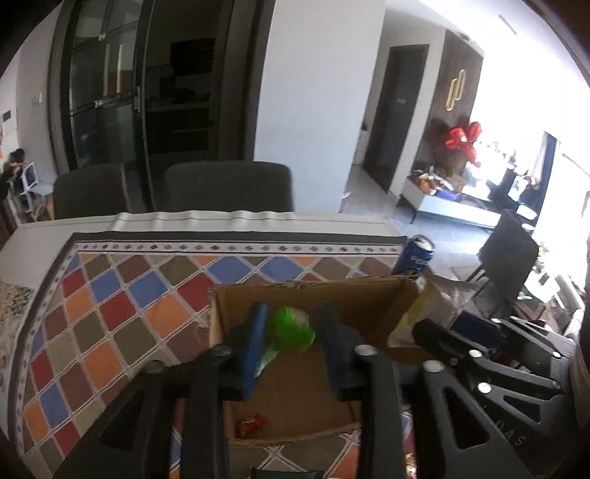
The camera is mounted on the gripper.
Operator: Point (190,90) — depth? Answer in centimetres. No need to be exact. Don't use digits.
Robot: Two hundred thirty-four centimetres
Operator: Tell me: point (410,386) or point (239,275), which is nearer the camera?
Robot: Point (410,386)
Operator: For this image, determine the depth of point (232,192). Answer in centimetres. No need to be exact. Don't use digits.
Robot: Fifty-nine centimetres
